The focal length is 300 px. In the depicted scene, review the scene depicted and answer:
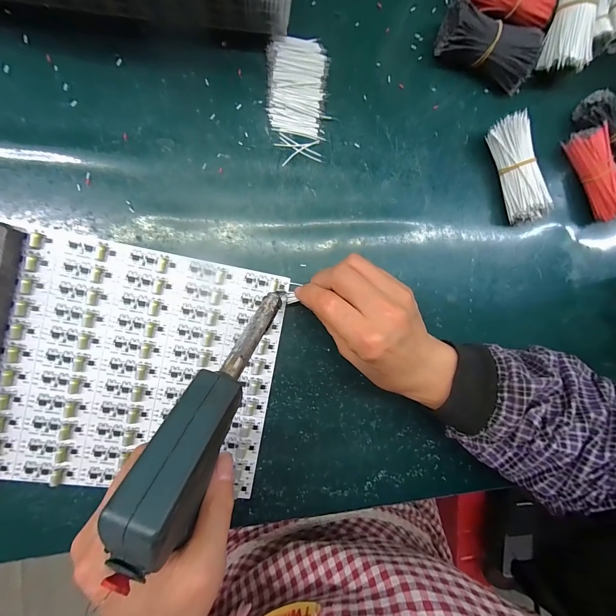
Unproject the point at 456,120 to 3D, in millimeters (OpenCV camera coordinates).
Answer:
(147, -186, 301)

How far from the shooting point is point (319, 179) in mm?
277

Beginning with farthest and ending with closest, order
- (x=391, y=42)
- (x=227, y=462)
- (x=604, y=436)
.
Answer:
(x=391, y=42) → (x=604, y=436) → (x=227, y=462)

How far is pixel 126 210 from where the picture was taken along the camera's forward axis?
248 mm

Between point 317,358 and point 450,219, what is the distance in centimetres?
18.9

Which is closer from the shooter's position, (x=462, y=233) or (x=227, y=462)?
(x=227, y=462)

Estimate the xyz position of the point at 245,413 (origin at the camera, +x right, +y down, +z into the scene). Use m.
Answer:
(-0.055, 0.093, 0.267)

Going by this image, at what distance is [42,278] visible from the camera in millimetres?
237

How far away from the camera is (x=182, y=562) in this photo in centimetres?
16.2

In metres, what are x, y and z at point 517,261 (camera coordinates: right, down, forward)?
(0.214, -0.047, 0.311)

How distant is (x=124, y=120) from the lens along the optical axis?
0.247 metres

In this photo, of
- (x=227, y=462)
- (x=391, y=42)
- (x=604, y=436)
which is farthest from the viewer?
(x=391, y=42)

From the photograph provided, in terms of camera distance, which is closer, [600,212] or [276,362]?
[276,362]

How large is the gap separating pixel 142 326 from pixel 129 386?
0.166 feet

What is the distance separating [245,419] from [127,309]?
0.443 feet

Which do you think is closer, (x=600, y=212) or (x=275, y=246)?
(x=275, y=246)

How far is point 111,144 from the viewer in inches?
9.70

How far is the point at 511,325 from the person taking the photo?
31.3cm

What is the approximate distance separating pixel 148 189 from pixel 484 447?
1.154 feet

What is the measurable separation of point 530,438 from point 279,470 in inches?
8.08

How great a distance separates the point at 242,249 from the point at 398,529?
0.341 m

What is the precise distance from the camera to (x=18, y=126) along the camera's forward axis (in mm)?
234

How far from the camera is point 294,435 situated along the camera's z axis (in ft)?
0.902
